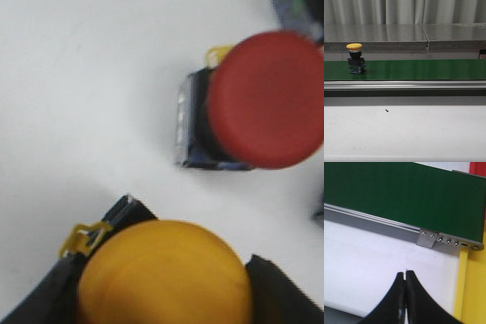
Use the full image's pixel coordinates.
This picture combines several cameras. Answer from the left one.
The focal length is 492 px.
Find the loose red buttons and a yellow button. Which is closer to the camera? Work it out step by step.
Loose red buttons: pixel (272, 99), depth: about 14.0 cm
Yellow button: pixel (165, 311), depth: about 10.6 cm
Comparison: 10.6 < 14.0
Answer: yellow button
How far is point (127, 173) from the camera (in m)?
0.209
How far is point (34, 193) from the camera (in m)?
0.203
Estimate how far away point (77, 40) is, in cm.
20.7
